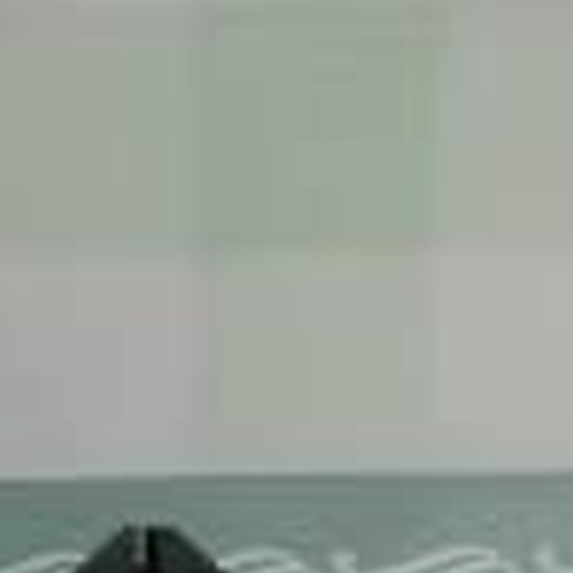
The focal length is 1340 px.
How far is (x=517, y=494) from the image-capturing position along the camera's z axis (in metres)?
0.252

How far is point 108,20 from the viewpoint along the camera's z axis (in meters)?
0.215

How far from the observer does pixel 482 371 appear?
9.59 inches

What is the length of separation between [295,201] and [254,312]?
0.069 ft

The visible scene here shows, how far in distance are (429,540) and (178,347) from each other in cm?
6.1

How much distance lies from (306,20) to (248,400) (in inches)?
2.64

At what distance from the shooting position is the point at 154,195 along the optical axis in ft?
0.740

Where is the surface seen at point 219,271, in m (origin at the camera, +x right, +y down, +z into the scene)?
(-0.012, -0.003, 0.231)

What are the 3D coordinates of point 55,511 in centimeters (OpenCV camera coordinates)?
(-4.2, 4.1, 24.2)

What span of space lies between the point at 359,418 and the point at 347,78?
0.061 metres

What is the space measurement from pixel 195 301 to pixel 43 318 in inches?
1.05

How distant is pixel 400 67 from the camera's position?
0.224 metres

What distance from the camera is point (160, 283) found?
9.09 inches

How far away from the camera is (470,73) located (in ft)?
0.740

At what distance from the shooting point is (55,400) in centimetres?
23.4

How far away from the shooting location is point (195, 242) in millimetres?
229

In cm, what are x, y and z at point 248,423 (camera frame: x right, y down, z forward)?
(-0.7, 2.5, 24.0)

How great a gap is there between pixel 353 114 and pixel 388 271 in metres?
0.029
